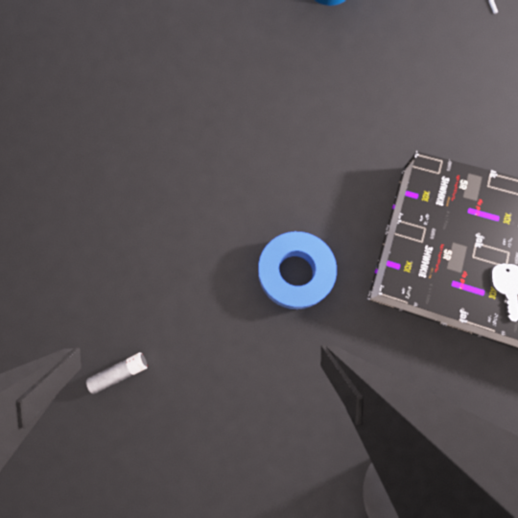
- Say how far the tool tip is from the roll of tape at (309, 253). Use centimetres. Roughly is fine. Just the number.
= 20
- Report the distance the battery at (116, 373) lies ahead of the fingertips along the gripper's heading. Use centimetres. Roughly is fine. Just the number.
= 16
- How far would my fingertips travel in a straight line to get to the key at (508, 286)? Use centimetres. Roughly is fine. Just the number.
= 27
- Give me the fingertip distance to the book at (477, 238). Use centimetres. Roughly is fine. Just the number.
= 27
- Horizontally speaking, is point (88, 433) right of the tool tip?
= No
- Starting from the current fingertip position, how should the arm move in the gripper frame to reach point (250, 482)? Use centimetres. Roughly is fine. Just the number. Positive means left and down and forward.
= (-3, 16, 14)
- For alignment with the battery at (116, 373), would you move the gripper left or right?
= left
